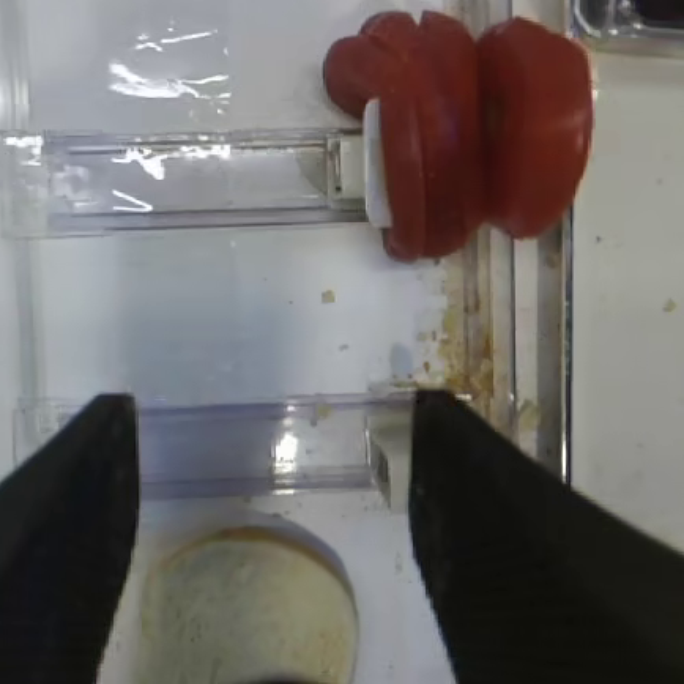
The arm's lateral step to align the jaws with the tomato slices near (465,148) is 6.0 cm to the right.
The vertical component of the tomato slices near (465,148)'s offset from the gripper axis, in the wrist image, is 1.9 cm up.
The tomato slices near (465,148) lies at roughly 23.5 cm from the camera.
